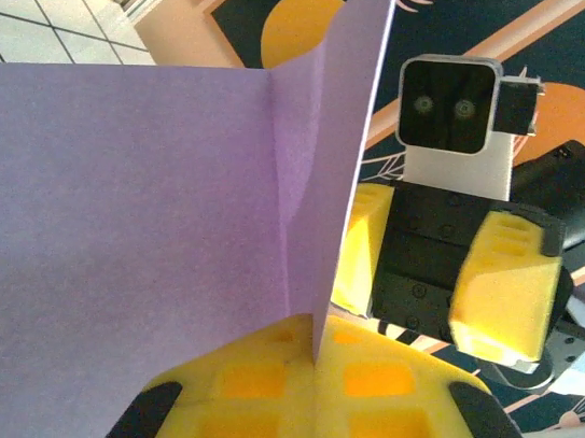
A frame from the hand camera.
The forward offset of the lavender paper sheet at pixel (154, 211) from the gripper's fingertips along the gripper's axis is 2.2 inches.
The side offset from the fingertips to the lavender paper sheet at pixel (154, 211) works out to 2.1 inches left.
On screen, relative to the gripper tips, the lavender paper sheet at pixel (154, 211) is higher.
